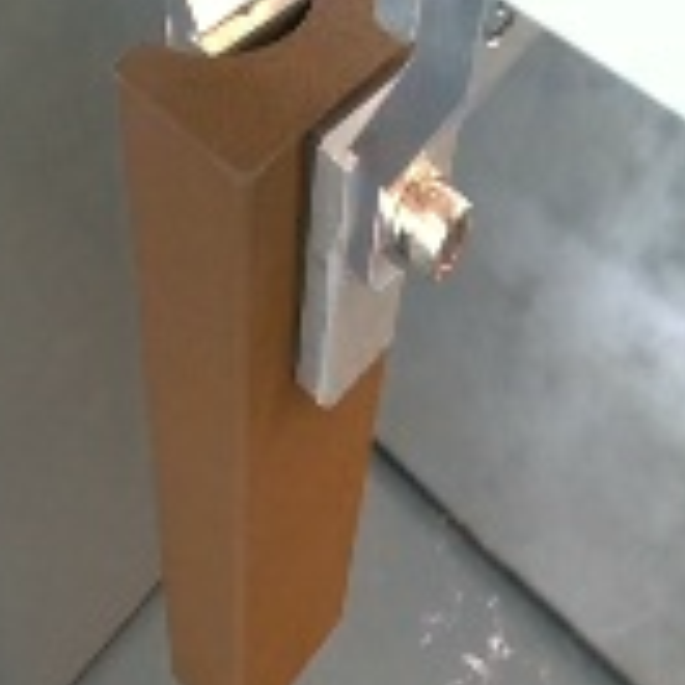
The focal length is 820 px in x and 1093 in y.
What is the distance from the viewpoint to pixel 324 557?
0.206m

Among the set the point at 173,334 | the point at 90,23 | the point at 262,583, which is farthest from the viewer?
the point at 90,23

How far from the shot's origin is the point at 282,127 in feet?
0.397

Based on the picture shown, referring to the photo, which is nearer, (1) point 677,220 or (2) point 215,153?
(2) point 215,153

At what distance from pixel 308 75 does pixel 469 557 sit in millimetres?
324

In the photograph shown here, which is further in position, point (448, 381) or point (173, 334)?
point (448, 381)

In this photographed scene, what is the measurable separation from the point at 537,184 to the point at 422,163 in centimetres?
32.0

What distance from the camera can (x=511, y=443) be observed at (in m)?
0.420

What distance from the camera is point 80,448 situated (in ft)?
1.115

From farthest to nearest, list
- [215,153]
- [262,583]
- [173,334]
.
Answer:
[262,583] → [173,334] → [215,153]

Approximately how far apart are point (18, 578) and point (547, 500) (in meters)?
0.253

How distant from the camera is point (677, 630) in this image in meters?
0.393

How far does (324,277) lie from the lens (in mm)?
132

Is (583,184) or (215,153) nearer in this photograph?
(215,153)

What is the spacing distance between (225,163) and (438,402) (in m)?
0.326

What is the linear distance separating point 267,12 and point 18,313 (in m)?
0.219

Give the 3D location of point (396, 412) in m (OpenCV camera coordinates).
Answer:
(0.028, 0.028, 0.438)

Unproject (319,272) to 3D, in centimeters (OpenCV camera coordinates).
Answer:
(-0.4, -0.8, 13.3)

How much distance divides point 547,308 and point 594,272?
0.025 meters

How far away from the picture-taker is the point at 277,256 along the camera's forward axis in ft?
0.421

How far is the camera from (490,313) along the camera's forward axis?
0.428 meters

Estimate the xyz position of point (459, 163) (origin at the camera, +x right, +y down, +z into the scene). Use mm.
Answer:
(59, -68, 439)

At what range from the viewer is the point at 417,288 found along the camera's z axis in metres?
0.440
